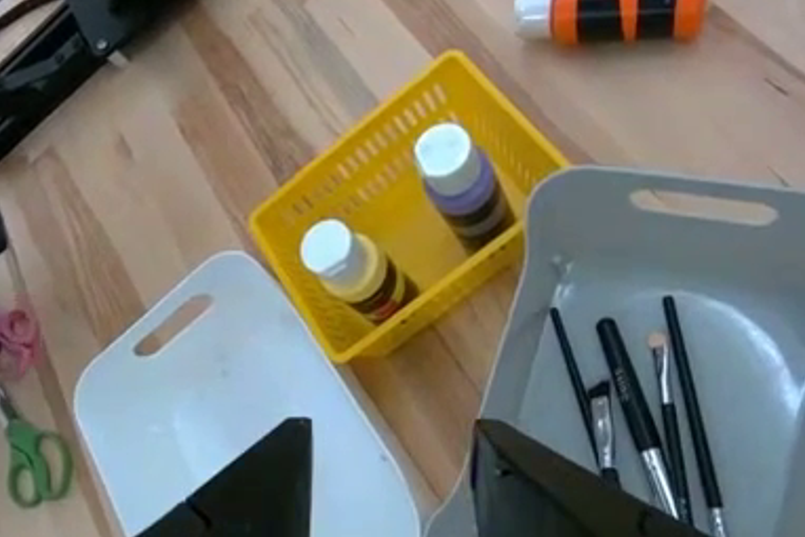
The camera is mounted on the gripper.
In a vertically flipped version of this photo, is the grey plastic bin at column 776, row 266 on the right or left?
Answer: right
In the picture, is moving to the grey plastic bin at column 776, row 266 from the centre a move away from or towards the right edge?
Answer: towards
